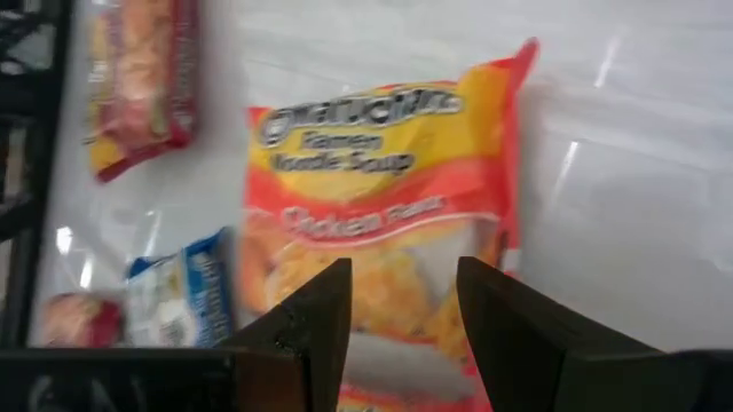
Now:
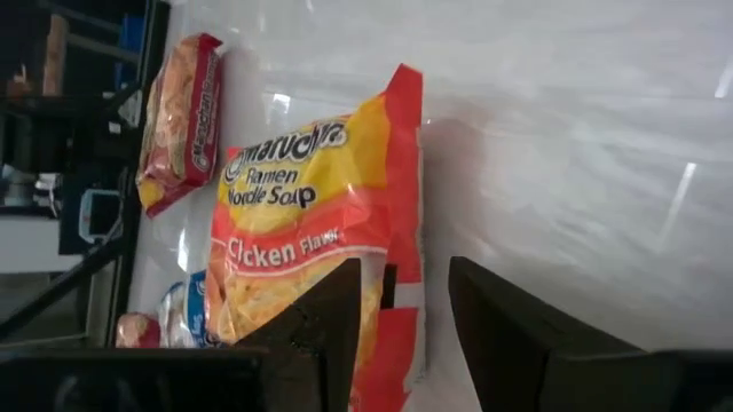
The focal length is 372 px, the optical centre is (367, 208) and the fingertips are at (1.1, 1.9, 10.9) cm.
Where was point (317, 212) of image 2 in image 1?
[413, 179]
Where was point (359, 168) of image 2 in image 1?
[473, 137]
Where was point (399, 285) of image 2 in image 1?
[508, 250]
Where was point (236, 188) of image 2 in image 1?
[289, 152]
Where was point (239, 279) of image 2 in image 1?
[305, 250]
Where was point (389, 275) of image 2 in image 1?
[503, 240]
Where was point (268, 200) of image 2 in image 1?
[346, 167]
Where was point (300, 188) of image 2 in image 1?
[394, 155]
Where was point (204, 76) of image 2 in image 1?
[183, 16]
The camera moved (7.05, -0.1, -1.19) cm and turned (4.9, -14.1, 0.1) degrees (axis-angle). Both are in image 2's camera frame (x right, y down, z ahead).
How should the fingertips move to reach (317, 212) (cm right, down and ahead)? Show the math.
In image 1: (413, 179)
Lens distortion: small
With the camera's turn undone = (413, 179) rotated by (-4.9, 14.1, -0.1) degrees = (511, 210)
Parallax in x = 511 − 317 = 194 px
Pixels from centre = 511 − 367 = 144 px
Depth = (focal length × move right − pixels from centre × move ahead) ÷ parallax = (372 × 7.05 − 144 × (-1.19)) ÷ 194 = (2622.6 − (-171.36)) ÷ 194 = 2793.96 ÷ 194 = 14.4 cm
Right of the camera = (x − centre x) × depth ÷ focal length = (317 − 367) × 14.4 ÷ 372 = -1.9 cm
Down from the camera = (y − centre y) × depth ÷ focal length = (212 − 208) × 14.4 ÷ 372 = 0.2 cm
From the fingertips = (right, down, depth) − fingertips = (-1.9, 0.2, 14.4) − (1.1, 1.9, 10.9) = (-3.0, -1.7, 3.5) cm
Between the fingers? no
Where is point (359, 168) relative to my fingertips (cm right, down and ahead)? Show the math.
In image 1: (473, 137)
Lens distortion: small
With the camera's turn undone = (473, 137) rotated by (-4.9, 14.1, -0.1) degrees = (579, 163)
Parallax in x = 579 − 359 = 220 px
Pixels from centre = 579 − 367 = 212 px
Depth = (focal length × move right − pixels from centre × move ahead) ÷ parallax = (372 × 7.05 − 212 × (-1.19)) ÷ 220 = (2622.6 − (-252.28)) ÷ 220 = 2874.88 ÷ 220 = 13.1 cm
Right of the camera = (x − centre x) × depth ÷ focal length = (359 − 367) × 13.1 ÷ 372 = -0.3 cm
Down from the camera = (y − centre y) × depth ÷ focal length = (168 − 208) × 13.1 ÷ 372 = -1.4 cm
From the fingertips = (right, down, depth) − fingertips = (-0.3, -1.4, 13.1) − (1.1, 1.9, 10.9) = (-1.4, -3.3, 2.2) cm
Between the fingers? no
